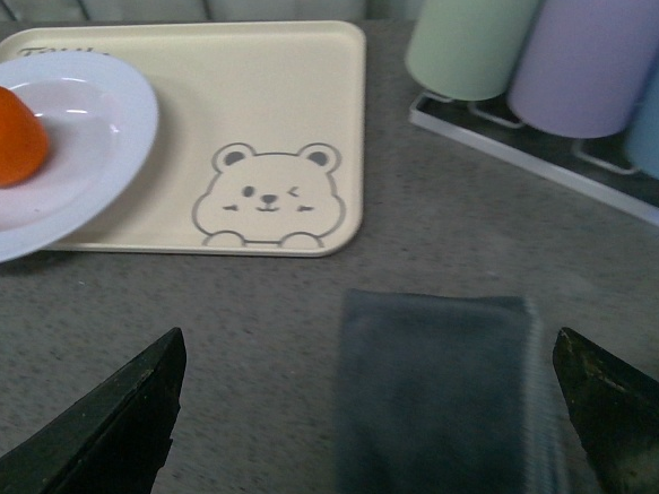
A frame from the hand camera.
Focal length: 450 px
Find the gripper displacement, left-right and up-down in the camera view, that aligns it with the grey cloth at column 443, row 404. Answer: right by 60 mm, down by 137 mm
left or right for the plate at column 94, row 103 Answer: left
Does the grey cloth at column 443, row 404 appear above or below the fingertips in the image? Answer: below
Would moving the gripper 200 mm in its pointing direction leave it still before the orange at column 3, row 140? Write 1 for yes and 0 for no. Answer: 1
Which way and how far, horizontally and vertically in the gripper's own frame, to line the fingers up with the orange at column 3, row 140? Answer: left by 246 mm, down by 33 mm
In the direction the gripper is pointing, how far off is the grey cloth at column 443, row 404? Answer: ~96 mm
